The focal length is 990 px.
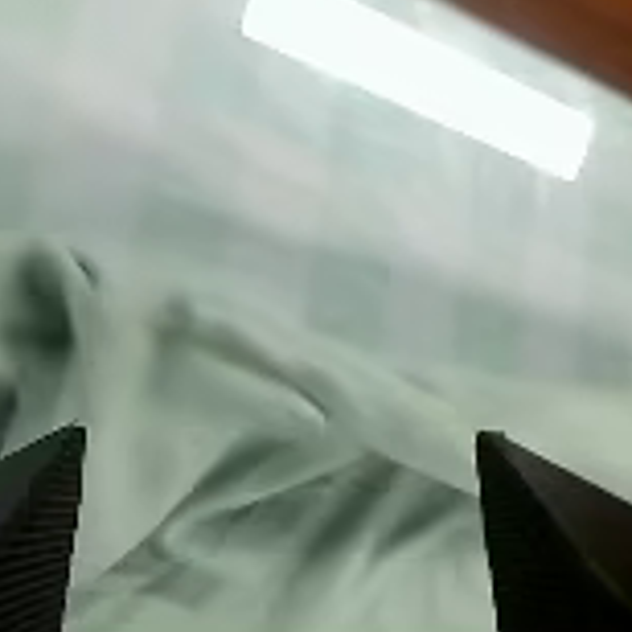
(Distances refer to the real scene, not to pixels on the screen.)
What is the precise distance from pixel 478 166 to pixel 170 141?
16.2 cm

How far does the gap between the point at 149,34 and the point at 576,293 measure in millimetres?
246

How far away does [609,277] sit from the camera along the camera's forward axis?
51.1cm

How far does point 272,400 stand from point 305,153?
0.11 meters

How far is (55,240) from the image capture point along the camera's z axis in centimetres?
34.7

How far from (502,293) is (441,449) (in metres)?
0.09

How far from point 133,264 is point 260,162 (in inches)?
2.95

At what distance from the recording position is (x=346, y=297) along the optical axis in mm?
415

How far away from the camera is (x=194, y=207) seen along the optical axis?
38.1 cm

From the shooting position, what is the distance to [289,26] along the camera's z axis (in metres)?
0.42

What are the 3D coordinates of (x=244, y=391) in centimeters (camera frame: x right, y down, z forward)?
(-2.8, 2.9, 37.9)

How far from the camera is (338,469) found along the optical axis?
0.40m

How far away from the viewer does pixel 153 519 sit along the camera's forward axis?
35.0cm

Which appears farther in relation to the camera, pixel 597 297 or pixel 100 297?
pixel 597 297

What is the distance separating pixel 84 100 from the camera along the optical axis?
1.194ft

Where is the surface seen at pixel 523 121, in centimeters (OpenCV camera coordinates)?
(10.3, -9.7, 49.3)

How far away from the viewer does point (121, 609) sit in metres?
0.34

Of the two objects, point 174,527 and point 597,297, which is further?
point 597,297

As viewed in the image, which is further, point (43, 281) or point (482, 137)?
point (482, 137)

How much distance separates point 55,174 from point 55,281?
0.04m

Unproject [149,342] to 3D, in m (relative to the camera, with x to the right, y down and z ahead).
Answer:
(-0.061, 0.010, 0.361)
